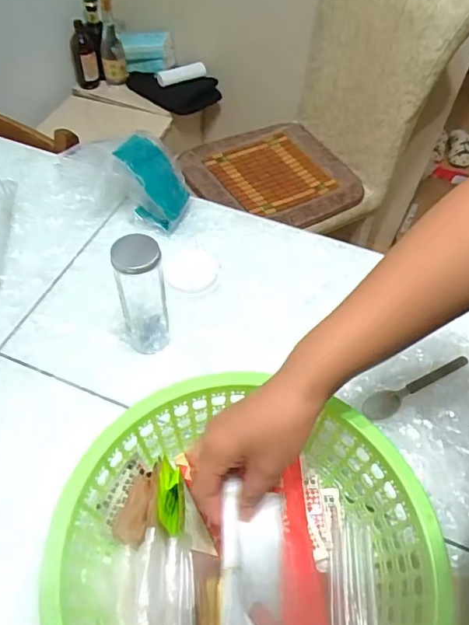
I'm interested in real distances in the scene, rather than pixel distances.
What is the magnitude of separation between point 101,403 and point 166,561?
0.212 m

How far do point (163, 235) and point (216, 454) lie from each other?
17.56 inches

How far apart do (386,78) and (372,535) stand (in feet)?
3.381

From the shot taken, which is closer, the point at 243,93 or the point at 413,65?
the point at 413,65

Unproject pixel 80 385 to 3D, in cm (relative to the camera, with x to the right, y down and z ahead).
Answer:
(-19.2, 9.2, 59.7)

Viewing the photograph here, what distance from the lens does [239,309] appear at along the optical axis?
2.227 feet

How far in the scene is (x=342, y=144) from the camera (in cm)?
132.9

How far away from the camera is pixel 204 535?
475 millimetres

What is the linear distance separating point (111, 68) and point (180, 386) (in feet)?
4.306

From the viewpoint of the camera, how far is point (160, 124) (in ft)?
4.839

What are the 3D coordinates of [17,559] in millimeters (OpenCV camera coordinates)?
(-222, 252, 487)

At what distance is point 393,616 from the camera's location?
0.427 meters

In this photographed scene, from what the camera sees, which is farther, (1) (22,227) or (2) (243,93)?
(2) (243,93)

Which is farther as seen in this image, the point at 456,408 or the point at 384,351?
the point at 456,408

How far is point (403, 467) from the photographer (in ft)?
1.459

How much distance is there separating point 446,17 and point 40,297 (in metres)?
0.960

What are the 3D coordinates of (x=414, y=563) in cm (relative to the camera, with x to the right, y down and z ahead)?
(15.5, 21.6, 41.7)

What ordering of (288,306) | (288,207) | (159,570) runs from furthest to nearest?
(288,207) > (288,306) > (159,570)

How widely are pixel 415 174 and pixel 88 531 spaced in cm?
163.0

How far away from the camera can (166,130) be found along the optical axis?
4.843ft

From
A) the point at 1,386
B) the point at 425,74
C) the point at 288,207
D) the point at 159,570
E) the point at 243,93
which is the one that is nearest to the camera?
the point at 159,570

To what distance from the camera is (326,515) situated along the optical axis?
49.4 cm

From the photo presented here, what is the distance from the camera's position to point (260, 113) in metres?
1.764
